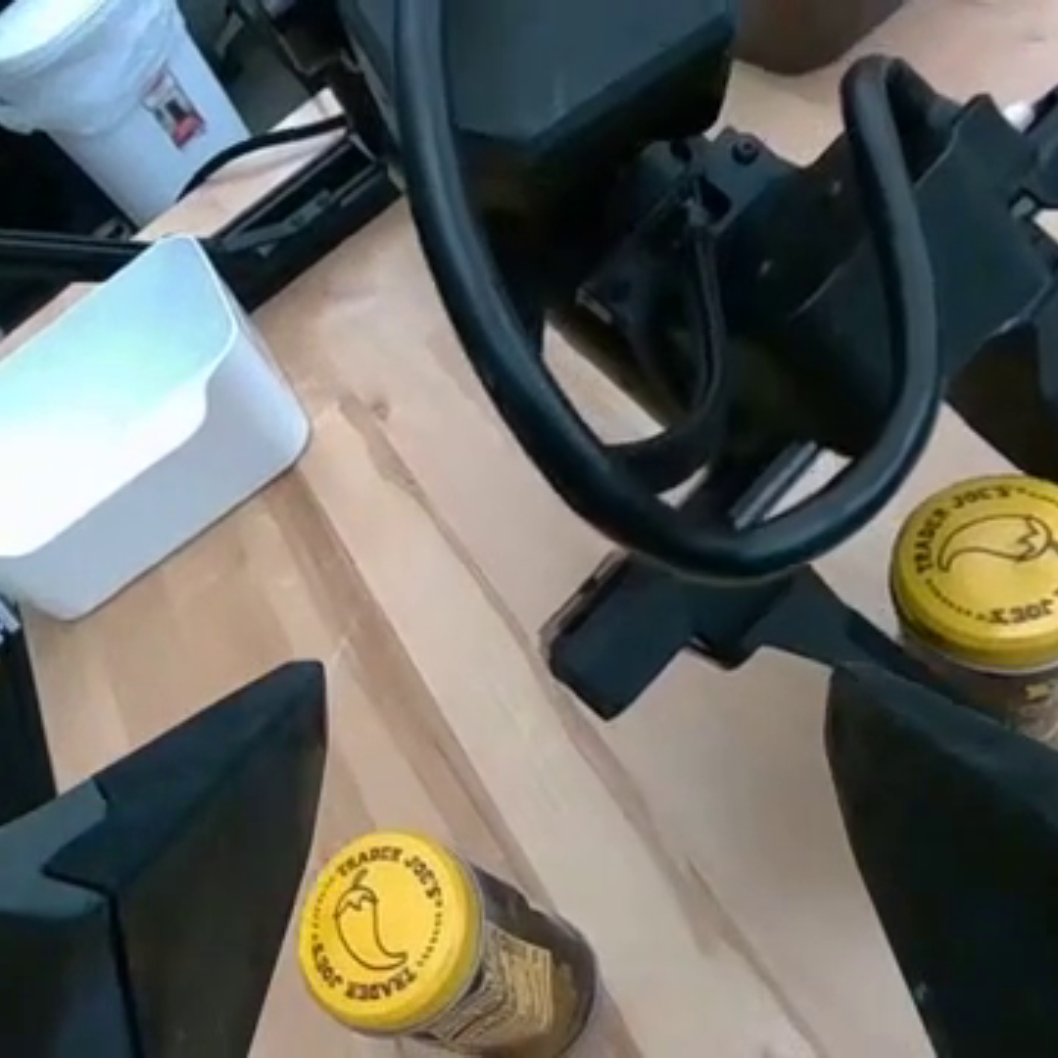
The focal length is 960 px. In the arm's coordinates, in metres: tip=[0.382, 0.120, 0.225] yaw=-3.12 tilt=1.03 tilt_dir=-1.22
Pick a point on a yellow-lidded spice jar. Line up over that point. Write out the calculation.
Yellow-lidded spice jar: at (439, 965)
Spot straight below the gripper: (895, 978)
Error right in the image ~ -0.089 m
Error up in the image ~ -0.005 m
Image right, in the arm's axes = (cos(yaw), sin(yaw)) = (cos(-3.12), sin(-3.12)) = (-1.000, -0.022)
Image up, in the arm's axes = (-sin(yaw), cos(yaw)) = (0.022, -1.000)
Move = error right * image right + error up * image up = -0.089 * (-1.000, -0.022) + (-0.005) * (0.022, -1.000) = (0.089, 0.007) m
Goal = tip + move = (0.382, 0.120) + (0.089, 0.007) = (0.471, 0.127) m
Distance to move = sqrt(0.089**2 + 0.007**2) = 0.089 m
Lined up already (within 0.02 m)? 0.089 >= 0.02, so no
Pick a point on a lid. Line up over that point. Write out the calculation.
Lid: at (1006, 553)
Spot straight below the gripper: (895, 978)
Error right in the image ~ 0.058 m
Error up in the image ~ 0.074 m
Image right, in the arm's axes = (cos(yaw), sin(yaw)) = (cos(-3.12), sin(-3.12)) = (-1.000, -0.022)
Image up, in the arm's axes = (-sin(yaw), cos(yaw)) = (0.022, -1.000)
Move = error right * image right + error up * image up = 0.058 * (-1.000, -0.022) + 0.074 * (0.022, -1.000) = (-0.056, -0.075) m
Goal = tip + move = (0.382, 0.120) + (-0.056, -0.075) = (0.326, 0.045) m
Distance to move = sqrt((-0.056)**2 + (-0.075)**2) = 0.094 m
Lined up already (within 0.02 m)? 0.094 >= 0.02, so no
